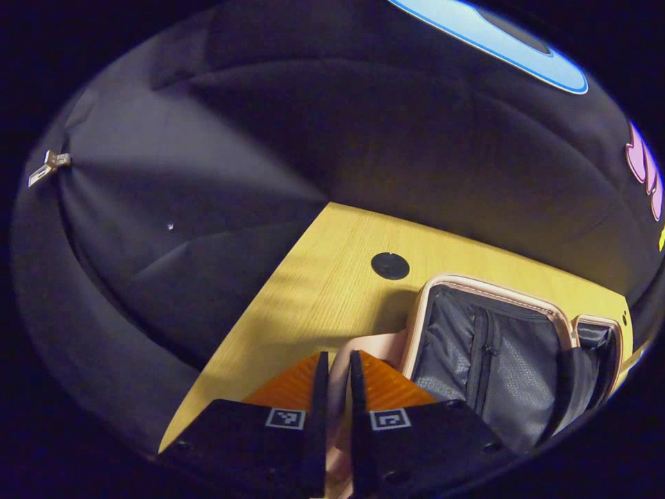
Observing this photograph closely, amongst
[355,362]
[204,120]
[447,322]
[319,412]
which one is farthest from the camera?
[204,120]

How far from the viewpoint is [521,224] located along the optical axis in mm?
249

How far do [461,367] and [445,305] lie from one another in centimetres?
6.9

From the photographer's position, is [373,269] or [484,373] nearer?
[484,373]

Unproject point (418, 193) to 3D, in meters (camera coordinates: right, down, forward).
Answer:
(0.122, -0.091, 0.290)

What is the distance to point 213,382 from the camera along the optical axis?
16.0cm

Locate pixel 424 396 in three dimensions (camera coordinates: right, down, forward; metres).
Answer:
(0.044, 0.080, 0.077)

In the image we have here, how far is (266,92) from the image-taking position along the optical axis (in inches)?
8.23

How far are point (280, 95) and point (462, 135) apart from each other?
8.98 inches

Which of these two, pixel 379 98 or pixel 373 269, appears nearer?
pixel 379 98

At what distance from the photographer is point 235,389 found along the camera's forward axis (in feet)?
0.525

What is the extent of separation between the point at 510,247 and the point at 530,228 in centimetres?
6.3

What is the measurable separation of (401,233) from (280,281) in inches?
7.79

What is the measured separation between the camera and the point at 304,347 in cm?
20.5

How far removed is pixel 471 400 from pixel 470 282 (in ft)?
0.442

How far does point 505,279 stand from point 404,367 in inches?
10.18

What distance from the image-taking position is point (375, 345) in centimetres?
15.8

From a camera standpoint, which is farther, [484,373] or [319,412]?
[484,373]

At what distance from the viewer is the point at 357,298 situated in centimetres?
25.4

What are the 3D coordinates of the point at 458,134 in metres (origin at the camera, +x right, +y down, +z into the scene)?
(0.144, -0.154, 0.194)

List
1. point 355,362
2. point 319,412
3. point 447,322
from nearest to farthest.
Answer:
1. point 319,412
2. point 355,362
3. point 447,322

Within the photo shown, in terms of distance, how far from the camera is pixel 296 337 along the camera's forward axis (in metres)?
0.213

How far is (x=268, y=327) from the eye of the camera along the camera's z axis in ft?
0.718
